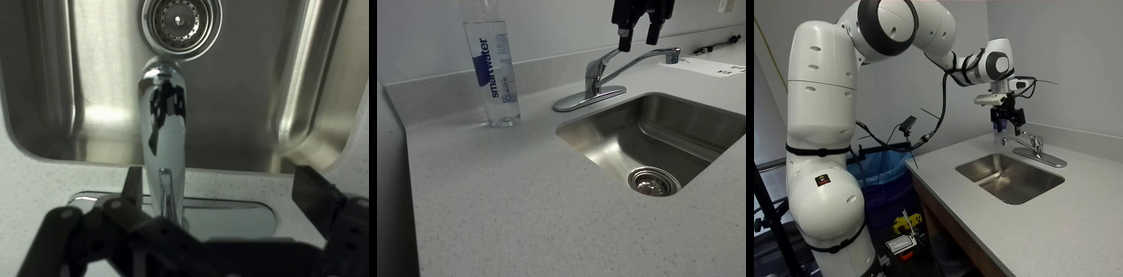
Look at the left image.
Input: what is distance of the drain at (180, 21) to the camera
[inches] Leave out the unit.
Output: 16.4
Input: what is distance of the nozzle at (164, 127) to the camera
[inches] Leave out the unit.
Output: 5.9
Input: what is distance of the sink at (230, 127) to the camera
[inches] Leave out the unit.
Output: 18.1
Input: what is distance of pixel (182, 119) to the camera
[inches] Leave out the unit.
Output: 6.1
Input: what is distance of pixel (191, 251) to the camera
[inches] Leave out the unit.
Output: 3.3
Input: what is distance of pixel (63, 171) to the camera
[inches] Leave out the unit.
Output: 12.6
